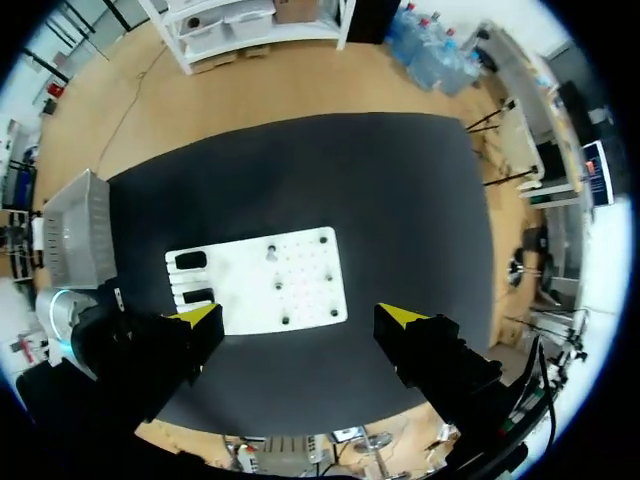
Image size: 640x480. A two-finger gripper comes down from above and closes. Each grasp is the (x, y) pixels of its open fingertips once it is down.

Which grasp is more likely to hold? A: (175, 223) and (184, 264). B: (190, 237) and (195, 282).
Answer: B

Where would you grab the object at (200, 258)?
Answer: [[192, 245], [197, 273]]

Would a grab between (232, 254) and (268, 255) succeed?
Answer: No

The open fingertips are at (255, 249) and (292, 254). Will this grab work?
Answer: Yes

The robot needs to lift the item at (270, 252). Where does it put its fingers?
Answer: [[262, 252], [284, 253]]

